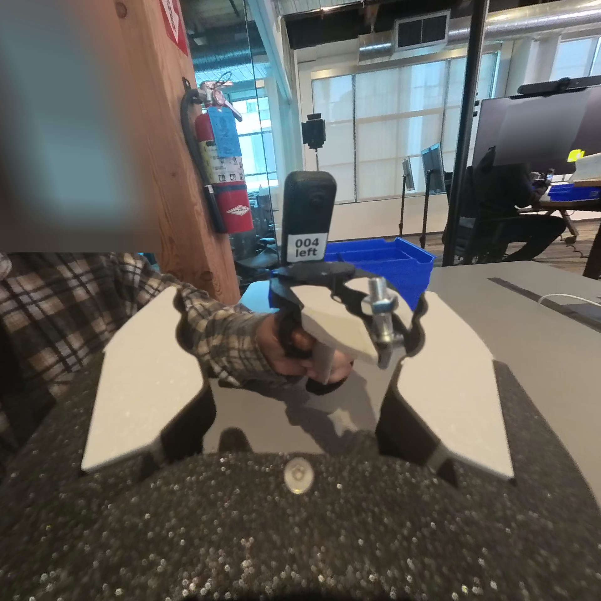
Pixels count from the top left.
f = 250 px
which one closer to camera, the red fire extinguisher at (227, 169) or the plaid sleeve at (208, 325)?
plaid sleeve

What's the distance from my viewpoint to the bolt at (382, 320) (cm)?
13

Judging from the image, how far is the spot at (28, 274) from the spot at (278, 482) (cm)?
33

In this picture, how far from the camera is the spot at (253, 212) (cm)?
362

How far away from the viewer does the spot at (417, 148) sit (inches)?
180

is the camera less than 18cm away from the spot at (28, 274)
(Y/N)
N

